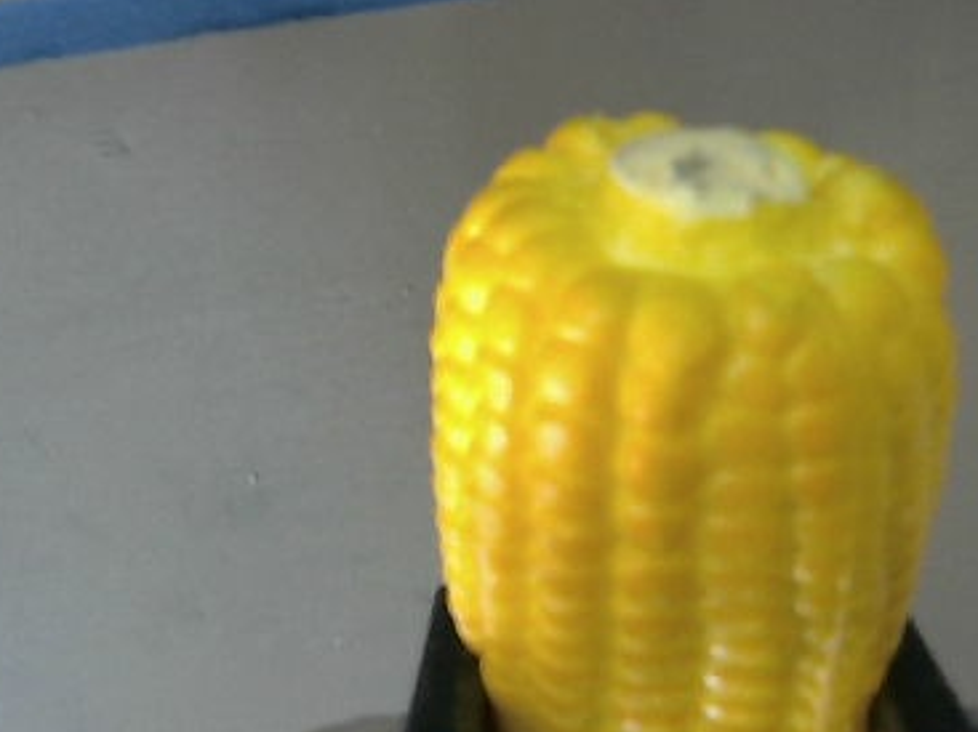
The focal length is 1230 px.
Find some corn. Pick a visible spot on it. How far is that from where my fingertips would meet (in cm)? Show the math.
Where the fingertips would meet: pixel (659, 653), depth: about 16.0 cm
Corn: pixel (696, 342), depth: about 10.1 cm
Forward = object depth - fingertip depth = 10.1 - 16.0 = -5.9 cm
Right of the fingertips: about -0.1 cm
Down from the fingertips: about -4.7 cm
Straight-line distance = sqrt(forward^2 + right^2 + down^2) = sqrt((-5.9)^2 + (-0.1)^2 + (-4.7)^2) = 7.5 cm
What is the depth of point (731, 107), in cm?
20.2
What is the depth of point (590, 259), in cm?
10.7
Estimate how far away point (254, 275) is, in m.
0.203
